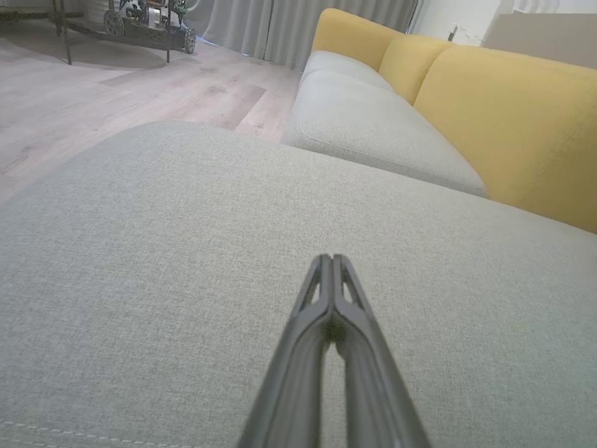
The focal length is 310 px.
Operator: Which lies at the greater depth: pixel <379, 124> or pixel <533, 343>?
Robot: pixel <379, 124>
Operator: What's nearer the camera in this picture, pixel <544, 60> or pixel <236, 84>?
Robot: pixel <544, 60>
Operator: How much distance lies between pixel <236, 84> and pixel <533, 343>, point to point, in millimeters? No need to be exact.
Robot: approx. 2314 mm
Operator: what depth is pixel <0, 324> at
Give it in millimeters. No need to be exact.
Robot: approx. 204 mm
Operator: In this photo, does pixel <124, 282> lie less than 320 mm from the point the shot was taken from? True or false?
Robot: true
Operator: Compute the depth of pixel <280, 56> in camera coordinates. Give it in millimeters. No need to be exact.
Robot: approx. 3391 mm
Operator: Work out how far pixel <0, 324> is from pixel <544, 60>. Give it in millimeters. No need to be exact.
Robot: approx. 1216 mm
